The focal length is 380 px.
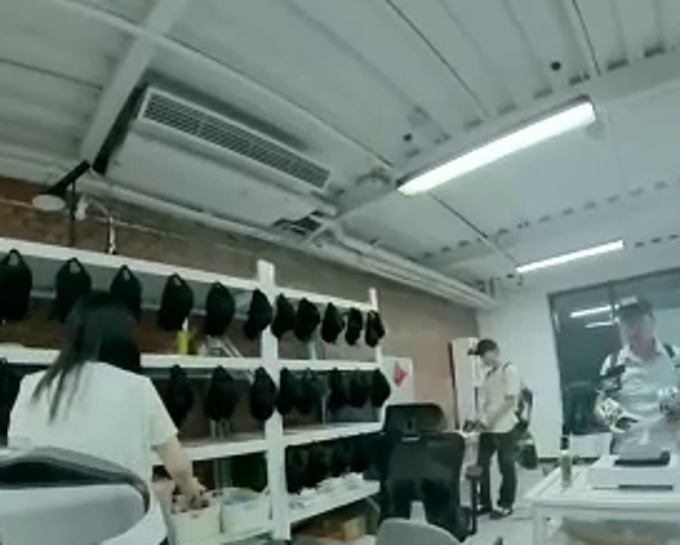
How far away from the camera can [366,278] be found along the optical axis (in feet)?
13.210

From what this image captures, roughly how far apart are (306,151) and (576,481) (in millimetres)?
2481

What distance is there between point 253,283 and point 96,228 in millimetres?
1065

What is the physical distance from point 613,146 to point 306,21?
2.433 m

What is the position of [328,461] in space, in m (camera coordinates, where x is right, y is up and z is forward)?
(-0.047, -1.051, 1.934)

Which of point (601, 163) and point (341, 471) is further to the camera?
point (601, 163)

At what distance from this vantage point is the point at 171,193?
2375mm

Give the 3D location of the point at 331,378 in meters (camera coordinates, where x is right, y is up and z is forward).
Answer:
(-0.046, -0.643, 2.232)

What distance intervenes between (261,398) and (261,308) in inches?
18.18

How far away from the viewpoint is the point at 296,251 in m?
3.345

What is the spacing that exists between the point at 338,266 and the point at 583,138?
2334 millimetres

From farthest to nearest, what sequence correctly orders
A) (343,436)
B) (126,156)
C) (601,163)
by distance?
(601,163) > (343,436) > (126,156)

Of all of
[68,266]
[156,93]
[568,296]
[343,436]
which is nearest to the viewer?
[68,266]

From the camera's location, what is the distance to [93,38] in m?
1.503

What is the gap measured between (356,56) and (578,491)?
2.227m

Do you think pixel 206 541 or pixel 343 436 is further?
pixel 343 436

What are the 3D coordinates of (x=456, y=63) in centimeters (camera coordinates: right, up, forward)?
(64.5, 116.0, 201.8)

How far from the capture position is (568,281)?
507.0cm

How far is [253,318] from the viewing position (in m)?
1.874

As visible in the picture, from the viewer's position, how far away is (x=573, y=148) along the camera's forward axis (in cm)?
273.6

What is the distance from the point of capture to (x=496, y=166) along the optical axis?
9.804ft

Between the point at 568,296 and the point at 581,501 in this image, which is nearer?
the point at 581,501

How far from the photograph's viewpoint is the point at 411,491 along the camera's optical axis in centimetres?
176.7
